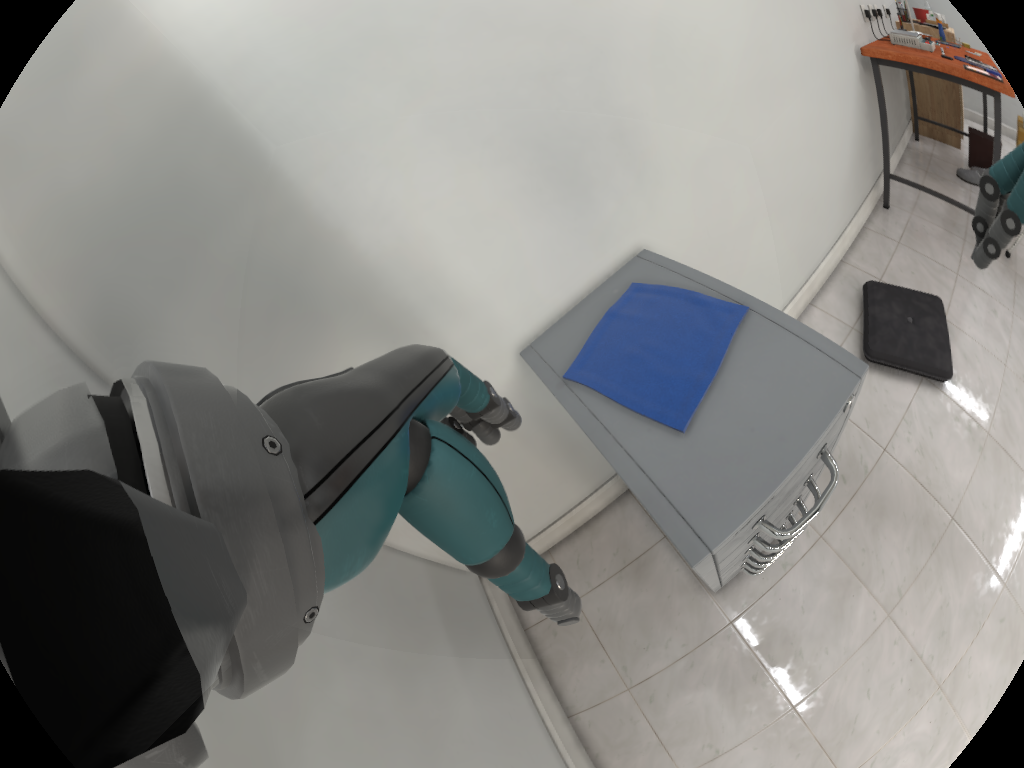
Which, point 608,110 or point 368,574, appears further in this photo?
point 368,574

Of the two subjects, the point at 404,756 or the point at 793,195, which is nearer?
the point at 404,756

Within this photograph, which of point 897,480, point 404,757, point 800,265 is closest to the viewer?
point 404,757

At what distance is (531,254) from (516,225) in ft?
0.165

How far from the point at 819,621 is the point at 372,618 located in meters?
0.962

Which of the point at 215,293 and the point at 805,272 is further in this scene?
the point at 805,272

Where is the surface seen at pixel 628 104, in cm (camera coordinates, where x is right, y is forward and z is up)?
(17.6, 39.2, 42.3)

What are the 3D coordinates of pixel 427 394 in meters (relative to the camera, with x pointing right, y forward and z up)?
(-0.025, 0.103, -0.003)

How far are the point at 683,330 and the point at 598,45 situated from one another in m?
0.434

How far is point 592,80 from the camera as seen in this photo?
35.7cm

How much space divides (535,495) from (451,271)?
1.847 feet

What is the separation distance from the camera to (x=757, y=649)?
49.4 cm

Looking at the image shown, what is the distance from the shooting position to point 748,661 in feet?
1.602

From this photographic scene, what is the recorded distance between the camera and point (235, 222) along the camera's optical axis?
301 mm

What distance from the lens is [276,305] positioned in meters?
0.379

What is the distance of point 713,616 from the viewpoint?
0.608 m

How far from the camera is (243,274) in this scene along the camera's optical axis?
33.8cm

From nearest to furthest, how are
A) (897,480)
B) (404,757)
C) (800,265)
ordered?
(404,757) < (897,480) < (800,265)

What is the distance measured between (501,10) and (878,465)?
3.939 ft

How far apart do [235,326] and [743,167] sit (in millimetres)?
944

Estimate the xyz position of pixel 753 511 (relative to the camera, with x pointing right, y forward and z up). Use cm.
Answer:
(21.3, 24.4, -11.2)

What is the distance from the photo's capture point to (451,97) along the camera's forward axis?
323mm

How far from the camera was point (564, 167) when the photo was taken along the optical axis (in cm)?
42.4
